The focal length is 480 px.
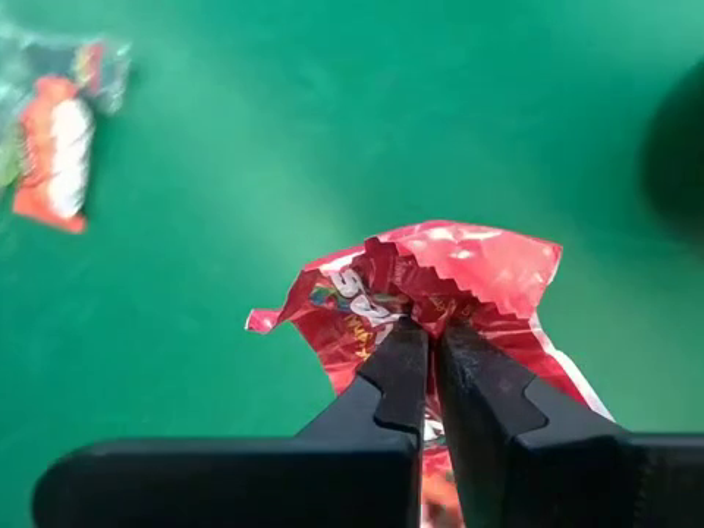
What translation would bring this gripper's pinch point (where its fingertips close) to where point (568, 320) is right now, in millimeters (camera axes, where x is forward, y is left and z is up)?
(129, -91, -11)

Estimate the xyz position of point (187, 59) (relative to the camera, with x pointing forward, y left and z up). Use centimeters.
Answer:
(26.1, 8.7, 10.9)

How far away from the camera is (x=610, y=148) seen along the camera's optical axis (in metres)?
0.227

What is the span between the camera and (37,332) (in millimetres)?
289

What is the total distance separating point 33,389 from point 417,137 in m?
0.262

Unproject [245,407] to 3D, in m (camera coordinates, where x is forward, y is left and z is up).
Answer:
(0.271, 0.058, -0.079)

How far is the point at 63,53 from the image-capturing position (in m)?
0.269

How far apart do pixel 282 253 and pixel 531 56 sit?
16.3 centimetres

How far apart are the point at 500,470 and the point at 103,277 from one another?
27.0 centimetres

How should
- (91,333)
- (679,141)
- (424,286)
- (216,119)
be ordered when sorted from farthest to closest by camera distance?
(91,333), (216,119), (679,141), (424,286)

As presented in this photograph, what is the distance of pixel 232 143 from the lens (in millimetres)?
260

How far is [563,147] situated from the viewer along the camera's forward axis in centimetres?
23.1

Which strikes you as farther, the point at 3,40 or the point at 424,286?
the point at 3,40

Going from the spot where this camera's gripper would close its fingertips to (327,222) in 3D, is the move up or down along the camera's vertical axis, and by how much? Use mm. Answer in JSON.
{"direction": "up", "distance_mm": 40}

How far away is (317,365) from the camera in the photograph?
0.262m

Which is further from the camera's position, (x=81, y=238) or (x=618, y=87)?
(x=81, y=238)

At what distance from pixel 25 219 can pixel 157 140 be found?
0.090 metres

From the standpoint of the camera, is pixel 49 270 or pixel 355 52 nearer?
pixel 355 52

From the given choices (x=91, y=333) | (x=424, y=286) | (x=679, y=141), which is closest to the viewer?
(x=424, y=286)

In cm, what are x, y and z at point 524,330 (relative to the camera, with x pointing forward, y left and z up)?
(9.9, -3.7, -1.4)

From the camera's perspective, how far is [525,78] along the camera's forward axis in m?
0.232

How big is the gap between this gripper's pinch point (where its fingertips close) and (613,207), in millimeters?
171

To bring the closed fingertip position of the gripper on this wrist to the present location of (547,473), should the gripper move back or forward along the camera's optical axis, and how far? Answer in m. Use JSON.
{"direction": "back", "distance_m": 0.061}

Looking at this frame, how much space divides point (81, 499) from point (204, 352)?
24.5 cm

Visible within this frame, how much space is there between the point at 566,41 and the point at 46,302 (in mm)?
315

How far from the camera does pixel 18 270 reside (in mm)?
288

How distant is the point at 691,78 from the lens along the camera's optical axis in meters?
0.217
